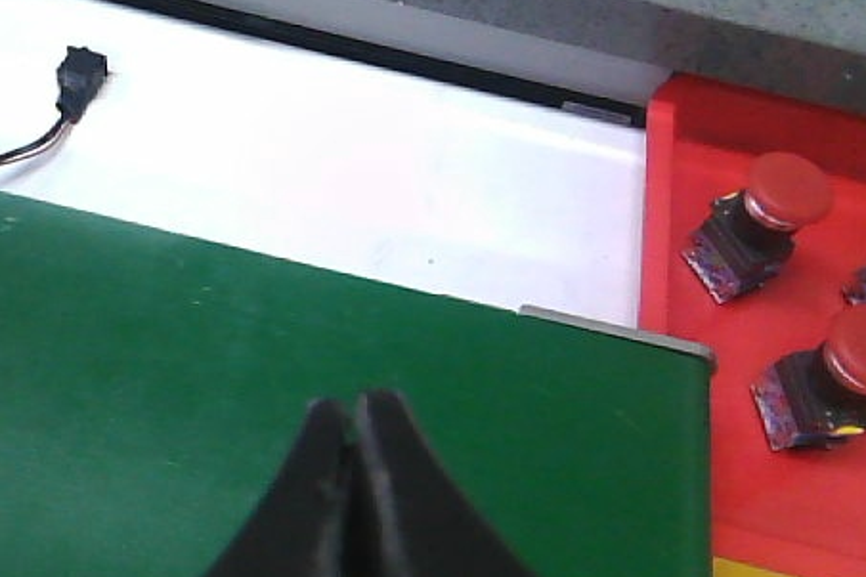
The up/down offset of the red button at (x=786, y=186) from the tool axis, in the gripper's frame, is 61 mm down.
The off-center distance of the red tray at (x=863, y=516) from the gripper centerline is 220 mm to the right.
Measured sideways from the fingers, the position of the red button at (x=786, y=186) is 189 mm to the right.
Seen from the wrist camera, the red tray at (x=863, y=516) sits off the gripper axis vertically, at 193 mm down.
